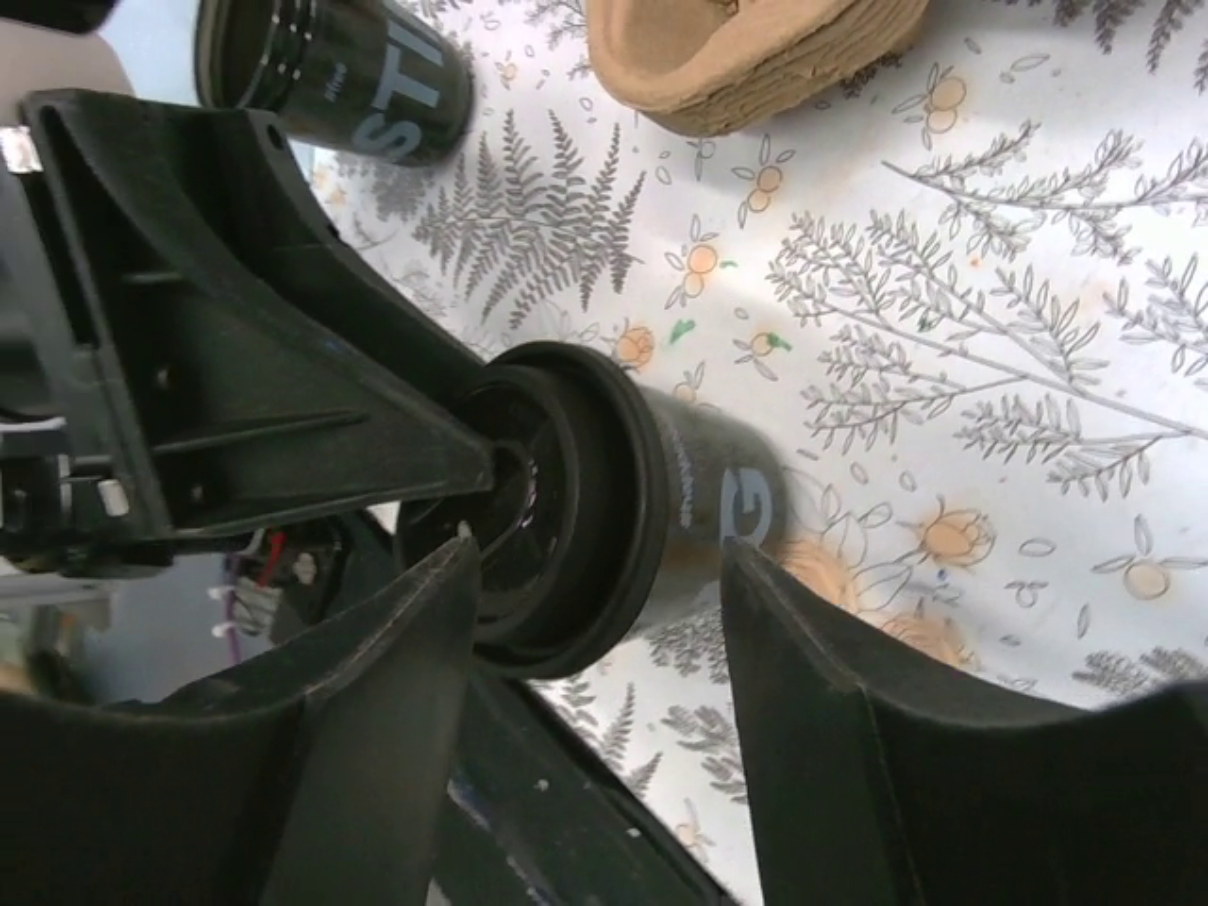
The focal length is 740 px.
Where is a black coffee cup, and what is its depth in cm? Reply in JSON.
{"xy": [353, 74], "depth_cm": 31.5}
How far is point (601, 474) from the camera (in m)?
0.17
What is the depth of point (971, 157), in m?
0.22
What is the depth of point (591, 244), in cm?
31.7
